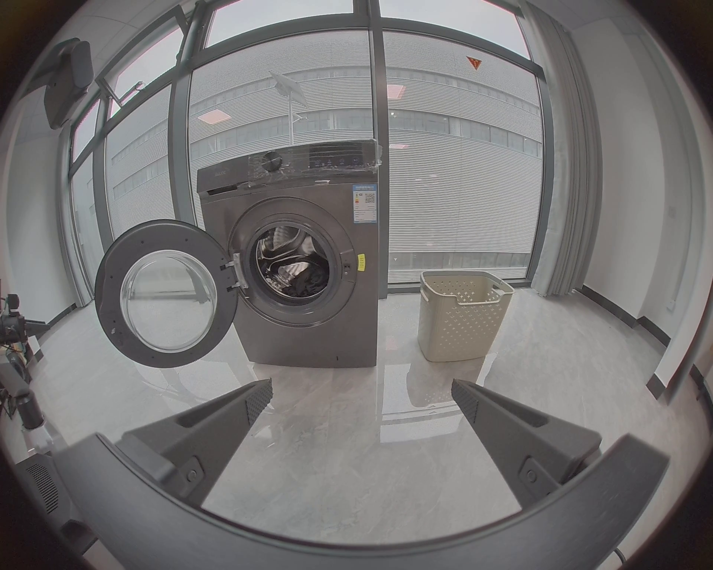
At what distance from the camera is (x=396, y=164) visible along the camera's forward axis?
1.077 meters

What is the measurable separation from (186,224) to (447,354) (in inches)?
41.72

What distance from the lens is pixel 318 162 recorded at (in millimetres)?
467

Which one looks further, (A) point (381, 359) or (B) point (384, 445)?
(A) point (381, 359)

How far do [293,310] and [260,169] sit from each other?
47.3 centimetres

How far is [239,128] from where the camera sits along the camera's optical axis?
965mm

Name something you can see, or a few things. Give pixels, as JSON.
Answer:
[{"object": "machine", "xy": [298, 245]}]

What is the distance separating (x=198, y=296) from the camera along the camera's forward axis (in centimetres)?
49.3

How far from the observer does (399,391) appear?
0.681m

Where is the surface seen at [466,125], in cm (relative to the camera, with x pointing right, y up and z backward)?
(74.0, 107.6, -95.9)

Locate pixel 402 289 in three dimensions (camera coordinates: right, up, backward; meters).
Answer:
(0.342, -0.037, -1.428)

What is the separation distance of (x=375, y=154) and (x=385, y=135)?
702 mm

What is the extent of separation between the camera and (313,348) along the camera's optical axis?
29.27 inches

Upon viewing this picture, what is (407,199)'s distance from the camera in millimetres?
1178

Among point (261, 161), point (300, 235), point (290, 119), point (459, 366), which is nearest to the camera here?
point (261, 161)

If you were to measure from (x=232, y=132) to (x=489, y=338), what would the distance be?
194.9cm

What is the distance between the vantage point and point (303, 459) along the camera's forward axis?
446mm

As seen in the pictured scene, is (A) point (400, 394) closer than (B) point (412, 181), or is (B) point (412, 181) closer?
(A) point (400, 394)
